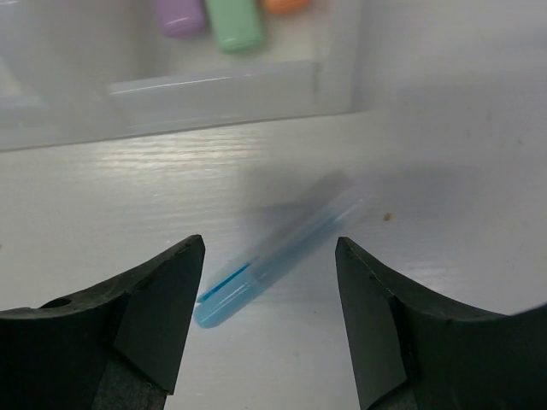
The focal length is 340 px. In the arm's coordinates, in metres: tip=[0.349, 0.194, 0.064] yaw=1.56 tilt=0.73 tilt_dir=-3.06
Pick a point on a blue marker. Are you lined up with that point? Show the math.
Blue marker: pixel (273, 257)
Where the gripper would land, going straight down: (278, 223)
Error right in the image ≈ -0.003 m
Error up in the image ≈ -0.020 m
Image right, in the arm's axes = (cos(yaw), sin(yaw)) = (cos(1.56), sin(1.56)) = (0.011, 1.000)
Image up, in the arm's axes = (-sin(yaw), cos(yaw)) = (-1.000, 0.011)
Move = error right * image right + error up * image up = -0.003 * (0.011, 1.000) + (-0.020) * (-1.000, 0.011) = (0.020, -0.003) m
Target = tip + move = (0.349, 0.194) + (0.020, -0.003) = (0.369, 0.191) m
Length of the move = sqrt(0.020^2 + (-0.003)^2) = 0.02022 m
Lined up (within 0.02 m)? 0.02022 >= 0.02, so no
